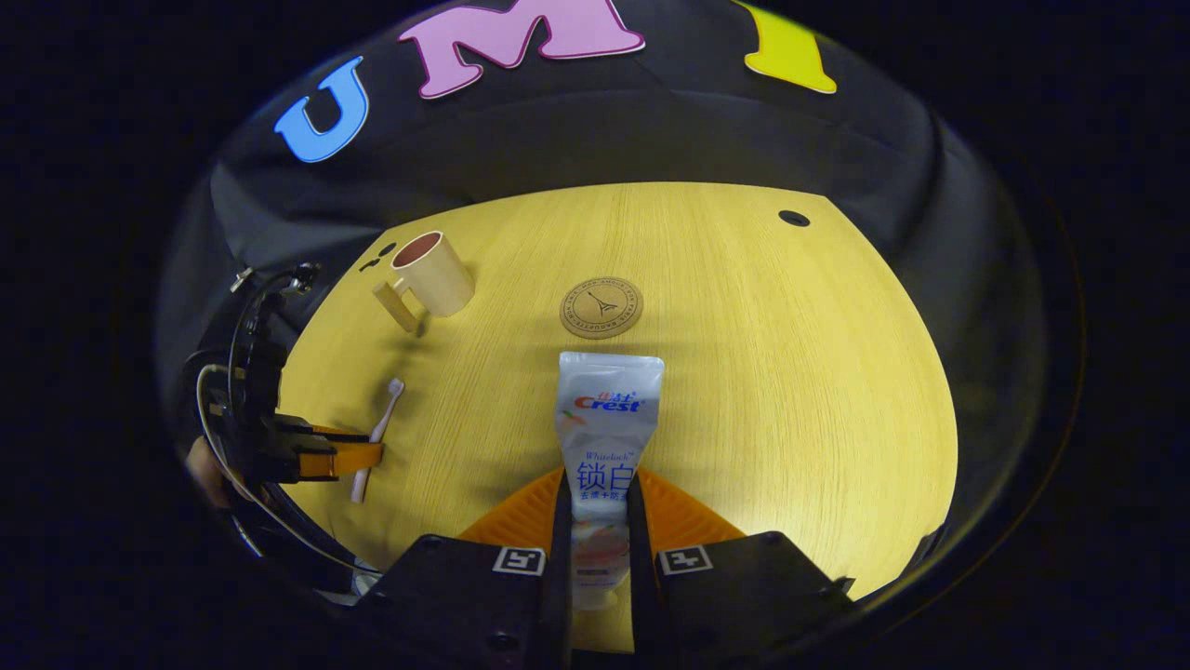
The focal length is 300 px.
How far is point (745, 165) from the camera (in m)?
0.40
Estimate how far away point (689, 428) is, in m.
0.22
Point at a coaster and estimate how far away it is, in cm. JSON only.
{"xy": [602, 307], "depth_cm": 31.2}
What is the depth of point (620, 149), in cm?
41.6
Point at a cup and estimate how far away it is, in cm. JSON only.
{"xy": [429, 274], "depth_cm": 29.8}
